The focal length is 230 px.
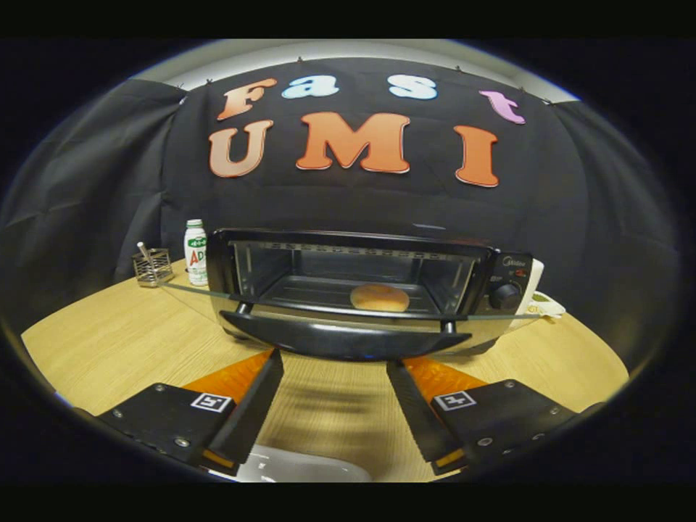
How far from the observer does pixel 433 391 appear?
0.277 feet

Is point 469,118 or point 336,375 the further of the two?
point 469,118

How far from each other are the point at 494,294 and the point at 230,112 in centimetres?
106.5

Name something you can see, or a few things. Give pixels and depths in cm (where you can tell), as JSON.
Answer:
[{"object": "wire mesh holder", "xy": [152, 267]}, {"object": "dark handle", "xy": [348, 339]}, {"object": "round brown bun", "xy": [379, 297]}, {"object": "white dish", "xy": [301, 467]}, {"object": "wooden table", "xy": [112, 341]}, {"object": "black toaster oven", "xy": [504, 279], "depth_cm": 20.1}]

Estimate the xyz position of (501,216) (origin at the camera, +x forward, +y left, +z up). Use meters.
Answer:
(0.679, -0.543, 0.182)

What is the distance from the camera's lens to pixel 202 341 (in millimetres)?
273

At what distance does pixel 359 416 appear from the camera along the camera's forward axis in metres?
0.184

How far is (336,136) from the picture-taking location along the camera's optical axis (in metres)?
0.670

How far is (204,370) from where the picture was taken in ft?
0.708

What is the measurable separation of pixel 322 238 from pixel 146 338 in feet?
1.086

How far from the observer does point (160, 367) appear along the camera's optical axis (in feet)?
0.637

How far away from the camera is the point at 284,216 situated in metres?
0.783

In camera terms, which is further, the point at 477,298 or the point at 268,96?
the point at 268,96

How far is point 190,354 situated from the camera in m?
0.236

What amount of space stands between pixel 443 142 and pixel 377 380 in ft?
2.578

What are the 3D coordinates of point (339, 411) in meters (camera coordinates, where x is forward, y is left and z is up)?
(0.189, 0.006, -0.175)

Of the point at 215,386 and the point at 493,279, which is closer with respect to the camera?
the point at 215,386

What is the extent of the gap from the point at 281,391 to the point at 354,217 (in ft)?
2.089
